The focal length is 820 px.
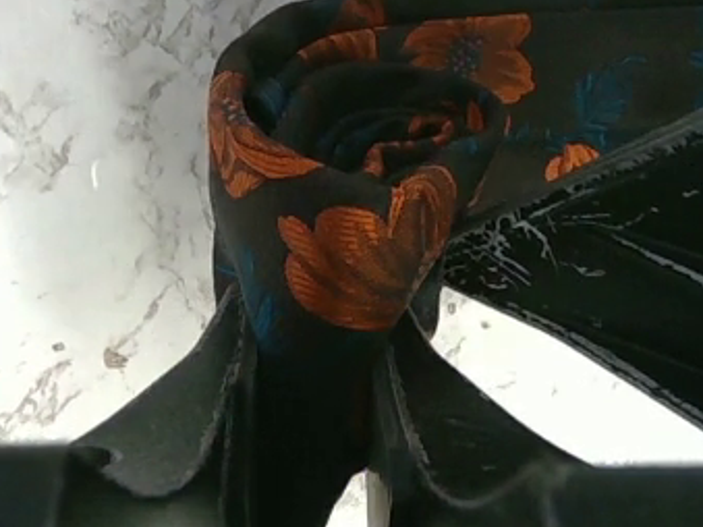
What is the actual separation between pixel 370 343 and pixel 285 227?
0.020m

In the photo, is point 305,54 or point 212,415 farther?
point 305,54

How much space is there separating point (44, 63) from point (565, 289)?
126mm

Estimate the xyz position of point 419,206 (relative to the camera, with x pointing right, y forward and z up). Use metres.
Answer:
(0.010, 0.123, 0.009)

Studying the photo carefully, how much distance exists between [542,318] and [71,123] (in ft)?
0.381

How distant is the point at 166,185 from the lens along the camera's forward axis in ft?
0.658

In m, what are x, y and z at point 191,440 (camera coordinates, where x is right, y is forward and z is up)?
(-0.016, 0.080, -0.017)

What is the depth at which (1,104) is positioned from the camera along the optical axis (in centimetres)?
18.4

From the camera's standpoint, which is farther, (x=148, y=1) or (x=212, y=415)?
(x=148, y=1)

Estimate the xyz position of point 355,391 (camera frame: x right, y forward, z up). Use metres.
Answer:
(0.000, 0.120, -0.018)

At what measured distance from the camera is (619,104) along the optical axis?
21.1cm

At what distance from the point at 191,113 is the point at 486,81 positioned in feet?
0.239

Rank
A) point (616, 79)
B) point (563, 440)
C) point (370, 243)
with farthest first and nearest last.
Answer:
1. point (563, 440)
2. point (616, 79)
3. point (370, 243)

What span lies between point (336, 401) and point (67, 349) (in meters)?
0.113

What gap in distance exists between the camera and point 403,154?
0.164 metres

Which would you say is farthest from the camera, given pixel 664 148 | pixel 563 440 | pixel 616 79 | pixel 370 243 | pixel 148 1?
pixel 563 440

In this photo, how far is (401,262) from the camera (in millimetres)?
117

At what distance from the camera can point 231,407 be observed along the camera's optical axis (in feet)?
0.298

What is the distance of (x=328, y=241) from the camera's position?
0.373 feet

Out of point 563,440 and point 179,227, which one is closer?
point 179,227

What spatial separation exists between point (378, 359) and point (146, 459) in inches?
1.62

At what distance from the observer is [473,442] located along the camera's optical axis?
80mm

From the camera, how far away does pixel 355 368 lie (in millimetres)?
118
